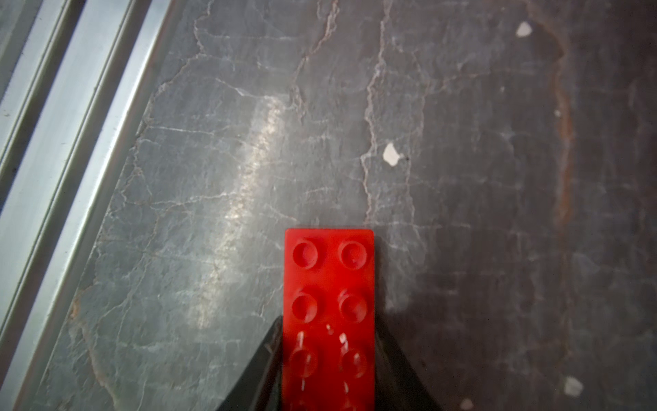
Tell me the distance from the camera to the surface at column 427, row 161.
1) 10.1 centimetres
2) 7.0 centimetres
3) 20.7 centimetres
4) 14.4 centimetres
1)
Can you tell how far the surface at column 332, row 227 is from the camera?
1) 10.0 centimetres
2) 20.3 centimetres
1)
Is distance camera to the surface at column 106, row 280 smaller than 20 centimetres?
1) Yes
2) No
1)
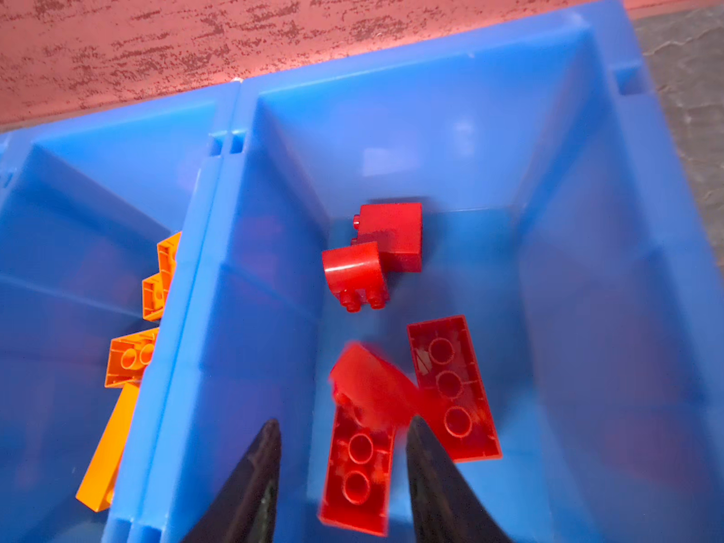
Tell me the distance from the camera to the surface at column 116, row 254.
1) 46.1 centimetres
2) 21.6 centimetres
2)
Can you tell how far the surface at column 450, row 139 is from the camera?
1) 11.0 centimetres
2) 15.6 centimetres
2)
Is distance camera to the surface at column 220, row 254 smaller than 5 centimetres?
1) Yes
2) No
2)
